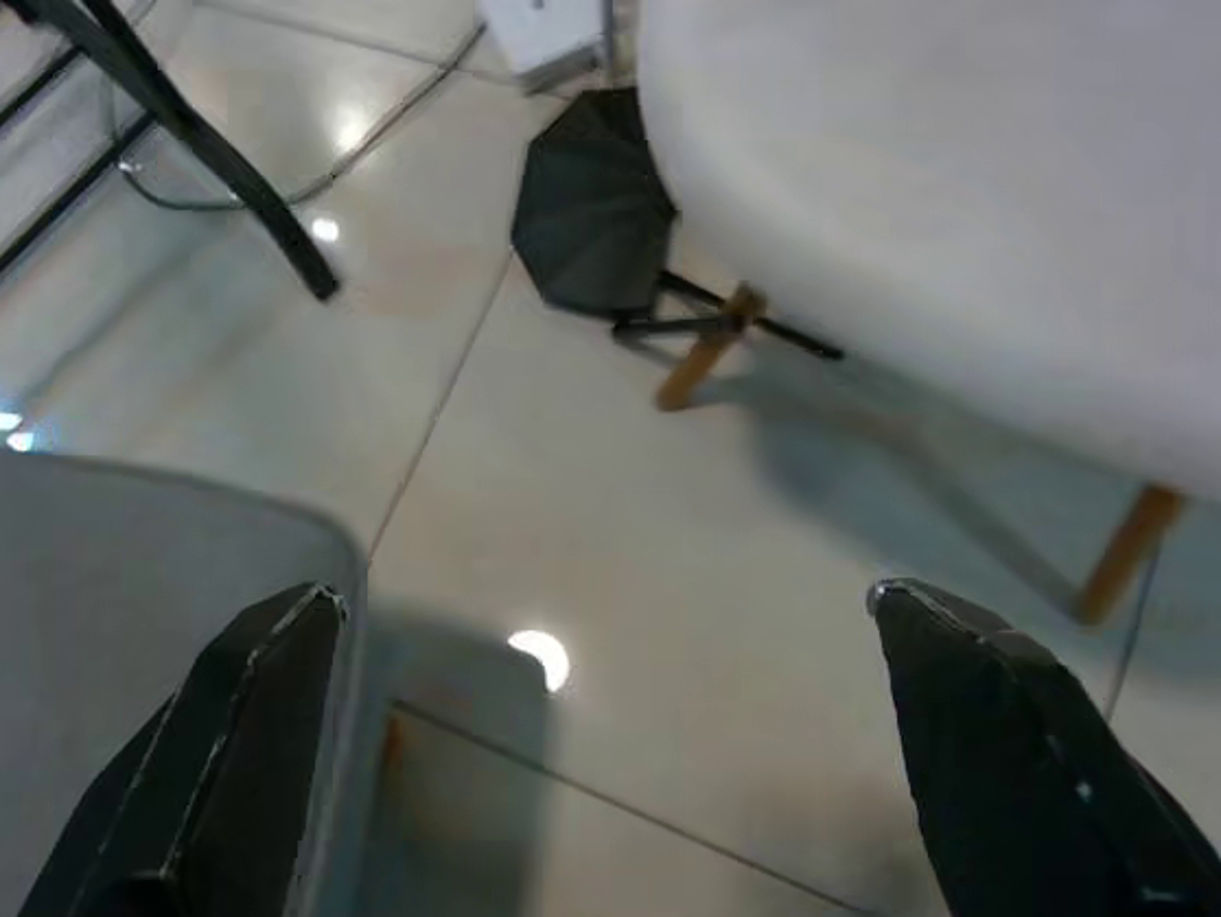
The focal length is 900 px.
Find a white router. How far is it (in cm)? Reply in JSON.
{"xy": [550, 42], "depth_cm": 90.2}
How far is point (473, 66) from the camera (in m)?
0.943
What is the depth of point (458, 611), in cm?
81.3
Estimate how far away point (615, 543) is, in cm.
81.2
